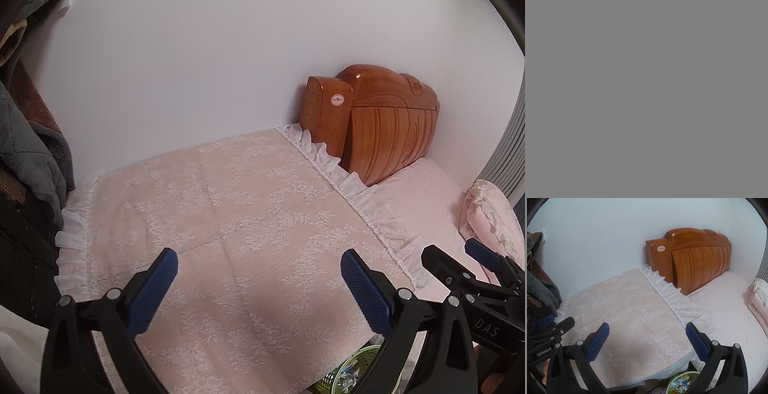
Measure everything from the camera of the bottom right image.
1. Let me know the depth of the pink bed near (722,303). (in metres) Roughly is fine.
The pink bed near (722,303) sits about 0.69 m away.
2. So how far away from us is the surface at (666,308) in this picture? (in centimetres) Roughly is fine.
It's 38 cm away.
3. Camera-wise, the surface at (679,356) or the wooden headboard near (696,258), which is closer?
The surface at (679,356) is closer to the camera.
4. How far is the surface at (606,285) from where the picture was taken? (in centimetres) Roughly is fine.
That's 53 cm.
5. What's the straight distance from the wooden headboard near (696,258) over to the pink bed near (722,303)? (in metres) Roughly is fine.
My estimate is 0.52 m.
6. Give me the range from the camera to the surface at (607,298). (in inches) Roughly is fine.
I'd estimate 18 in.
